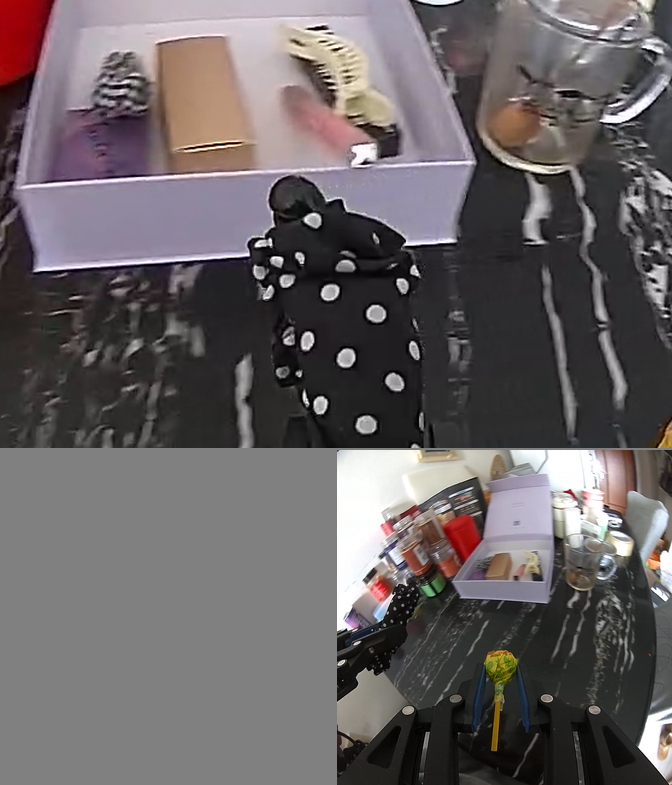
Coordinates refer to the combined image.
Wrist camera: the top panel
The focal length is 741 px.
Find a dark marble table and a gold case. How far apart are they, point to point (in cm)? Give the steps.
Dark marble table: at (8, 400), depth ~ 30.7 cm
Gold case: at (206, 105), depth ~ 39.0 cm
Gap in the image plane ~ 16.7 cm
Depth gap = 39.0 - 30.7 = 8.3 cm
Straight-line distance = sqrt(gap in the image plane**2 + depth gap**2) = sqrt(16.7**2 + 8.3**2) = 18.6 cm
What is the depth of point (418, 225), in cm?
39.0
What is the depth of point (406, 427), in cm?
11.2
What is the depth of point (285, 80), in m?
0.474
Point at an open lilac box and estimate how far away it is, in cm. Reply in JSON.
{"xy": [236, 207], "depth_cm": 35.3}
